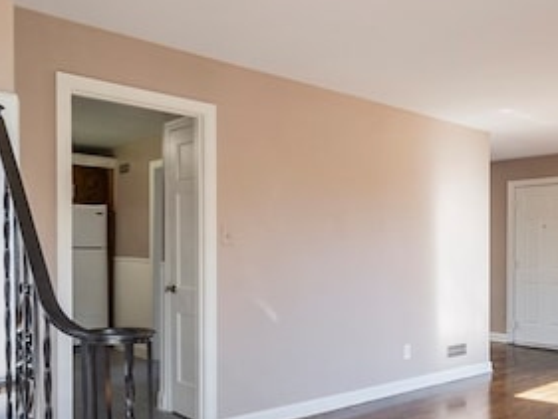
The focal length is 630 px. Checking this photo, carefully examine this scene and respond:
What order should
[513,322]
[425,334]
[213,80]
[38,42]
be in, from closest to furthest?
[38,42] < [213,80] < [425,334] < [513,322]

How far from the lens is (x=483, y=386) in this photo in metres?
5.26

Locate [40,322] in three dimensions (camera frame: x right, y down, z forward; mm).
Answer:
(-618, 309, 1776)

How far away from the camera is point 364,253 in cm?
496

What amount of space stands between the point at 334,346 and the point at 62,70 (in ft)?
8.44

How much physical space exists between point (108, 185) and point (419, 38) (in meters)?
5.07

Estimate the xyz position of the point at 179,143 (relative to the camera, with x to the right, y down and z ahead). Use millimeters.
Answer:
(-667, -446, 4703)

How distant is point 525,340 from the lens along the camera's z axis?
7.29 m

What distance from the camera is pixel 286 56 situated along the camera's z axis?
4095 millimetres

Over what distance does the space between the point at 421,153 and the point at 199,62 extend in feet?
7.24

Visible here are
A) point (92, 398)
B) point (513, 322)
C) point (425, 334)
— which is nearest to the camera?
point (92, 398)

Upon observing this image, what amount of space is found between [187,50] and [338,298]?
6.67 feet

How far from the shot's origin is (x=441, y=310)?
18.2 ft

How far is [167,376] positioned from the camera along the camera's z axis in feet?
15.7

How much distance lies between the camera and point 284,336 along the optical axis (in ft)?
14.6

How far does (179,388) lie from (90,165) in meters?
3.79

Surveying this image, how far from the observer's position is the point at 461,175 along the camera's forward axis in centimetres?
582

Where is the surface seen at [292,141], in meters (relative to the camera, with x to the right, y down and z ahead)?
(0.13, -0.47, 4.60)

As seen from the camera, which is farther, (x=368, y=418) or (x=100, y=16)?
(x=368, y=418)

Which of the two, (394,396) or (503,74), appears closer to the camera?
(503,74)

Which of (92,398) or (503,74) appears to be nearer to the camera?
(92,398)

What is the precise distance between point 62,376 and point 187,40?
2.01 meters

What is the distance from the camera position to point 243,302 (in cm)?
426
